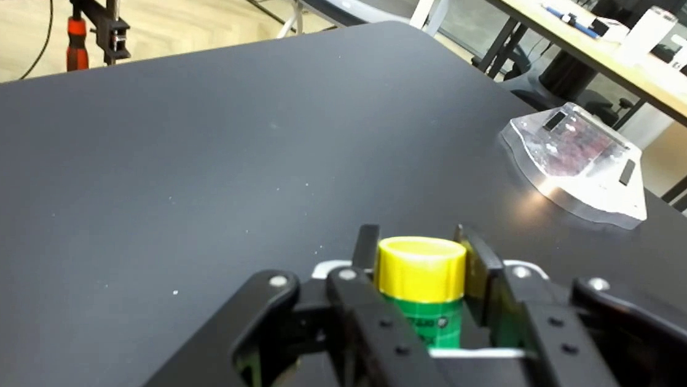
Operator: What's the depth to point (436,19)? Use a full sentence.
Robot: Measured from the camera, point (436,19) is 1.64 meters away.
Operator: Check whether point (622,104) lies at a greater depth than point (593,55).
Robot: yes
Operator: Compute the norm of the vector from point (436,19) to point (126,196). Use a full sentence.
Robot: Going straight from point (436,19) to point (126,196) covers 1.56 meters.
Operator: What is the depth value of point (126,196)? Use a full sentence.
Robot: The depth of point (126,196) is 0.29 meters.
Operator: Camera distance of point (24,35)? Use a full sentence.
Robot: From where the picture was taken, point (24,35) is about 1.51 meters away.
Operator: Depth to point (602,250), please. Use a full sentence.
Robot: From where the picture was taken, point (602,250) is about 0.48 meters away.
